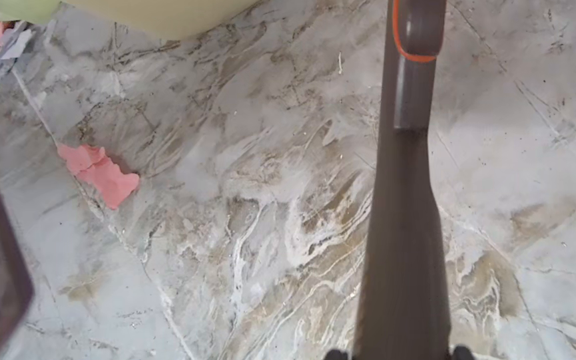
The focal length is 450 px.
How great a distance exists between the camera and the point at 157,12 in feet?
1.341

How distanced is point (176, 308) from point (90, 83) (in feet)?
0.807

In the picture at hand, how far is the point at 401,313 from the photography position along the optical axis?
91 mm

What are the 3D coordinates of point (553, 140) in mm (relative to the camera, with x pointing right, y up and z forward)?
(193, 25, 293)

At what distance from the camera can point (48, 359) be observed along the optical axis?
525 millimetres

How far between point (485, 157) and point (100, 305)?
1.256ft

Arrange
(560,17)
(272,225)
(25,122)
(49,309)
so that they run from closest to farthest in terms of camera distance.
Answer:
(560,17)
(272,225)
(49,309)
(25,122)

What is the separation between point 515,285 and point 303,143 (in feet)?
0.665

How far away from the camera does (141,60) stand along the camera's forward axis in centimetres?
50.2

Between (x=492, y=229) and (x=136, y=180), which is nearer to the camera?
(x=492, y=229)

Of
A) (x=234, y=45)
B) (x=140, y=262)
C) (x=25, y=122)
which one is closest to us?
(x=234, y=45)

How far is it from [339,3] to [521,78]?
17.4cm

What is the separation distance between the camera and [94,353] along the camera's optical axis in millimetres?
496

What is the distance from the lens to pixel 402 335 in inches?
3.45

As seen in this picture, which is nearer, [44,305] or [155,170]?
[155,170]

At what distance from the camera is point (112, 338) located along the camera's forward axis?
1.597 ft

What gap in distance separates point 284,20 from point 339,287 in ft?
0.748

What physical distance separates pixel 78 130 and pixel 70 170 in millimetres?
40

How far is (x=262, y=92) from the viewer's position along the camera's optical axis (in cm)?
42.5

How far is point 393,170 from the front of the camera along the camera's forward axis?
0.433 ft

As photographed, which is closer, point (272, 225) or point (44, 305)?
point (272, 225)

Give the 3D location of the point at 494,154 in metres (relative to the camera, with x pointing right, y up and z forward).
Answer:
(0.156, 0.017, 0.315)

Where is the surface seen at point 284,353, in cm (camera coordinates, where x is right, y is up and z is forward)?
(0.3, -12.9, 39.5)
